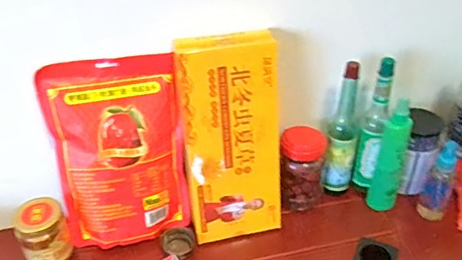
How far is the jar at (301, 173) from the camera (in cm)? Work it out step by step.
Endpoints: (301, 125), (301, 211)
Physical size ≈ 13.7 cm
Size in the image = 211 - 125 = 86 px
Focal length ≈ 470 px
Depth = focal length · physical size / size in the image = 470 · 13.7 / 86 = 74.9 cm
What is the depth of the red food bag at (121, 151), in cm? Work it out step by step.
Endpoints: (102, 58), (124, 245)
Physical size ≈ 26.8 cm
Size in the image = √((124 - 102)² + (245 - 58)²) = 188 px
Depth = focal length · physical size / size in the image = 470 · 26.8 / 188 = 67.0 cm
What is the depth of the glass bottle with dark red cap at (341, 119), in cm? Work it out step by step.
Endpoints: (352, 61), (334, 193)
Physical size ≈ 20.8 cm
Size in the image = √((352 - 334)² + (193 - 61)²) = 133 px
Depth = focal length · physical size / size in the image = 470 · 20.8 / 133 = 73.5 cm
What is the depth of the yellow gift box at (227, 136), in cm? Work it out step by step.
Endpoints: (223, 34), (244, 235)
Physical size ≈ 29.2 cm
Size in the image = √((244 - 223)² + (235 - 34)²) = 202 px
Depth = focal length · physical size / size in the image = 470 · 29.2 / 202 = 67.9 cm
